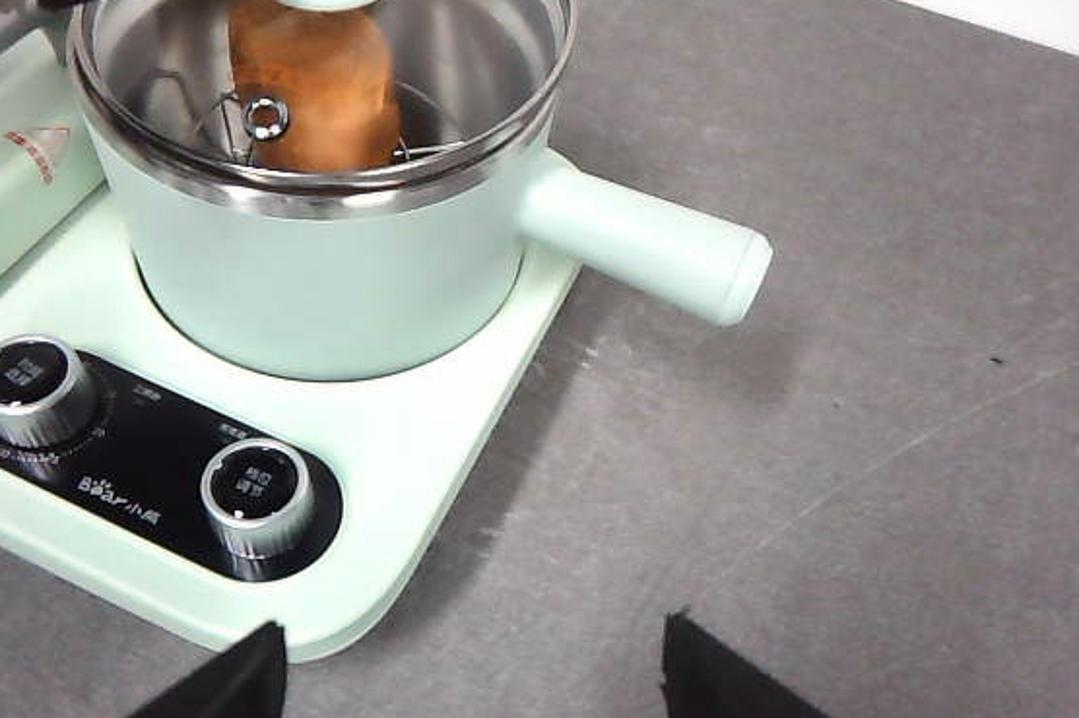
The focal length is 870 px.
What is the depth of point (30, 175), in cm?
32.1
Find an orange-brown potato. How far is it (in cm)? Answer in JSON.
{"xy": [313, 74], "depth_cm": 27.3}
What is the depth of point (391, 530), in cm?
28.8
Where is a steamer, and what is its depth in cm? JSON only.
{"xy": [344, 247], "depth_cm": 26.1}
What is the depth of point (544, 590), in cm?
34.2
